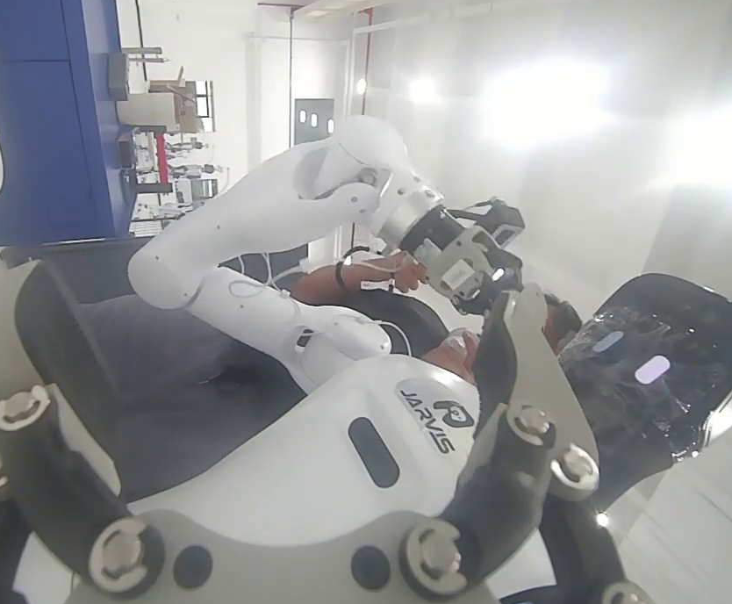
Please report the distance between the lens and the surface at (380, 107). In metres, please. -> 7.342 m
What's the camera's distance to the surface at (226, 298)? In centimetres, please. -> 58.4 cm
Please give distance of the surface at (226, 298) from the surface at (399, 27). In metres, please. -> 7.521 m
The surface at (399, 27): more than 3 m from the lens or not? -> yes
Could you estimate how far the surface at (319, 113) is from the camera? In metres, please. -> 7.773 m
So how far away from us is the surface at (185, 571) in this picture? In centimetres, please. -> 5.7 cm
